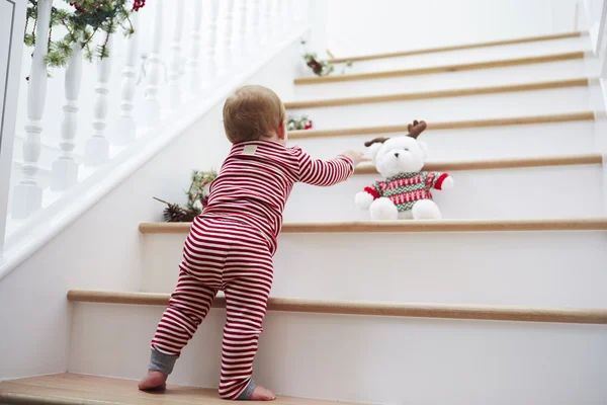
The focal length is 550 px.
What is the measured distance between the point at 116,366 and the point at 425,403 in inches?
28.1

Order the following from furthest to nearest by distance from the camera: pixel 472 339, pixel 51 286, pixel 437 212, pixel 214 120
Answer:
pixel 214 120
pixel 437 212
pixel 51 286
pixel 472 339

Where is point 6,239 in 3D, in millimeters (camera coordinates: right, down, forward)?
(-678, 84, 1255)

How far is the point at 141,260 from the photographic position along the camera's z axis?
1605 mm

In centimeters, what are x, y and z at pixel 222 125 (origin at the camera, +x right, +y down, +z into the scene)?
(-32, -30, 214)

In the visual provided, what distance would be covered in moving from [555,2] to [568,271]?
3.27 m

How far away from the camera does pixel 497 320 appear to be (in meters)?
1.07

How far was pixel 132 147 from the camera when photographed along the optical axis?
1678 mm

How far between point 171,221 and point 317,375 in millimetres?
769

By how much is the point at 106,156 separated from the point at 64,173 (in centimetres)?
16

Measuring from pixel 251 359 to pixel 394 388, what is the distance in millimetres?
292

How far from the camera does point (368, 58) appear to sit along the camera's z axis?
10.1 ft

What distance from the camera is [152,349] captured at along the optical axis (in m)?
1.16

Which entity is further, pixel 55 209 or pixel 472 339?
pixel 55 209

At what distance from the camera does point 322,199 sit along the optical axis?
1817 mm

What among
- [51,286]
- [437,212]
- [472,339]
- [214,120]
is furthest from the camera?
[214,120]

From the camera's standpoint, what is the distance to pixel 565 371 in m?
1.03

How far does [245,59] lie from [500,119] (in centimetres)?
115

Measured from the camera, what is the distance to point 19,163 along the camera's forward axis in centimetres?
202

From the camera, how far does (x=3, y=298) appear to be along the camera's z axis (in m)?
1.21

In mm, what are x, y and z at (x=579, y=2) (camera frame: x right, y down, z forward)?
(1622, -1176, 3234)

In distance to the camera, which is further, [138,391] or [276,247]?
[276,247]

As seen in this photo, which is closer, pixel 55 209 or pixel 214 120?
pixel 55 209
